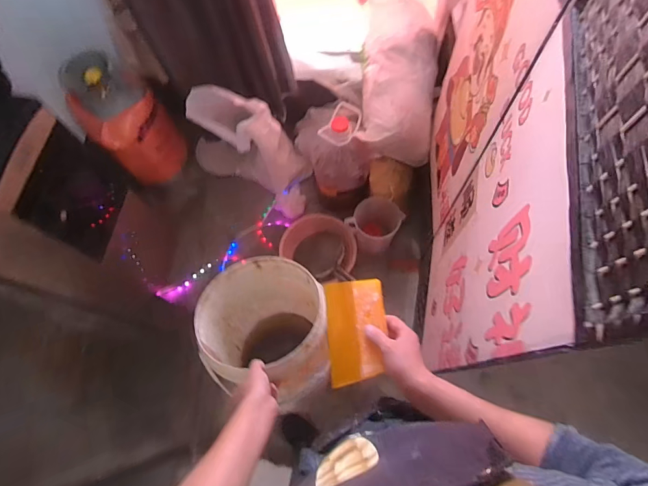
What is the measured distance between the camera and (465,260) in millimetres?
882

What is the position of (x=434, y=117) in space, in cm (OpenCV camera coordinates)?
(44.3, -50.0, 148.5)

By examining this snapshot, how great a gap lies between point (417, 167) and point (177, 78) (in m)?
1.038

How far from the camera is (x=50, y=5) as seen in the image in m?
1.373

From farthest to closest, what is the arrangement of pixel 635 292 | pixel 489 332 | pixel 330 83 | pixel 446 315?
pixel 330 83 → pixel 446 315 → pixel 489 332 → pixel 635 292

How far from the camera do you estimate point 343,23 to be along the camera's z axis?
62.56 inches

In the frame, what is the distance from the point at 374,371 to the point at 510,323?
231mm

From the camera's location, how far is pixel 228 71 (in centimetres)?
145.2

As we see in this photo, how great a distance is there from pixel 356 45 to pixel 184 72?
74.9cm

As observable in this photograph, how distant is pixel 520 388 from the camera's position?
165.2 cm

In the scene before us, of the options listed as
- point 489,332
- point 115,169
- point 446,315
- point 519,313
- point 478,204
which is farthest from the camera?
point 115,169

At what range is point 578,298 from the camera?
15.68 inches

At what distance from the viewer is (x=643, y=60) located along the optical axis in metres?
0.370

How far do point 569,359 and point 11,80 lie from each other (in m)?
2.233

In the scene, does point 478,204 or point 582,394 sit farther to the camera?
point 582,394

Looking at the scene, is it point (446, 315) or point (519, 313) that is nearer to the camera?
point (519, 313)

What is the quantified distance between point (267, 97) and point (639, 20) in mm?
1380

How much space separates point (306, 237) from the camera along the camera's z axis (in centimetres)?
172.6

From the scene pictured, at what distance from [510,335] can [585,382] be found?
125.7 cm

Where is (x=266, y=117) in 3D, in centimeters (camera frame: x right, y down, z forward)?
(-20.4, -44.6, 131.8)

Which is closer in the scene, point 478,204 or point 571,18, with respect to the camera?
point 571,18

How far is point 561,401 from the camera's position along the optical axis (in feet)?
5.089

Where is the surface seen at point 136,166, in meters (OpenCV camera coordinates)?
(-0.827, -0.338, 1.634)
